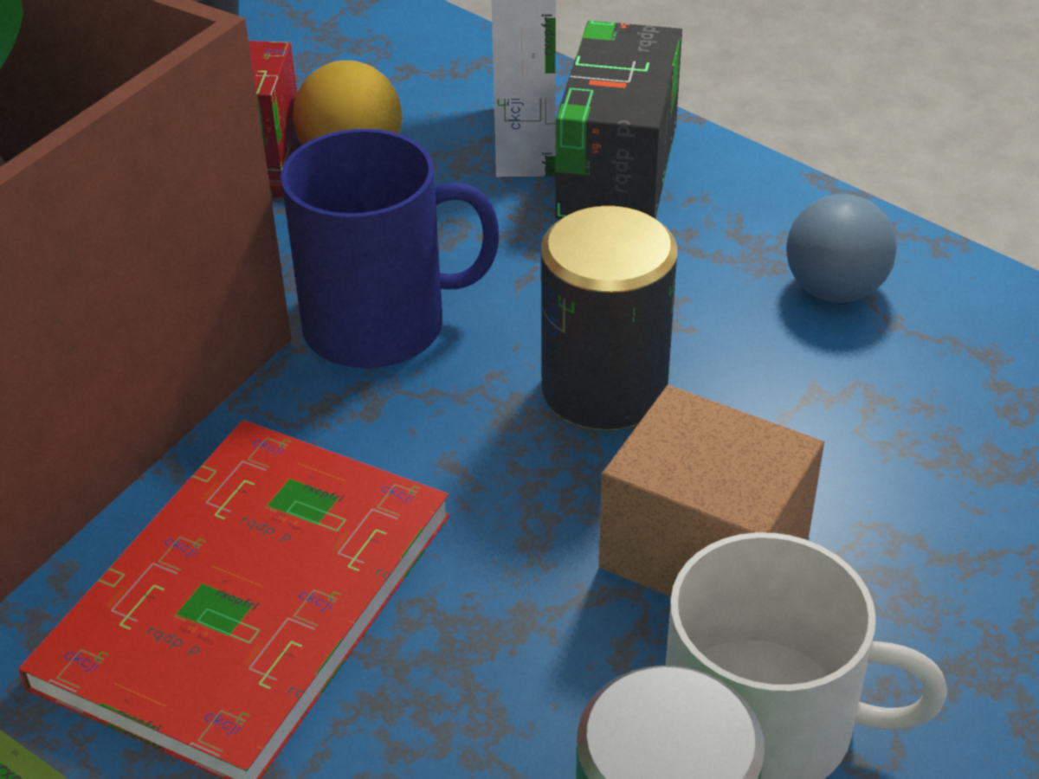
What's the length of the vector from the ball seen at 345,101 to the spot at 524,756?
=> Around 48.7 cm.
What's the length of the vector from the box seen at 700,486 to the can seen at 606,316?
=> Around 11.8 cm.
What's the length of the vector from the spot at 424,278 to the spot at 961,260?
=> Around 35.3 cm.
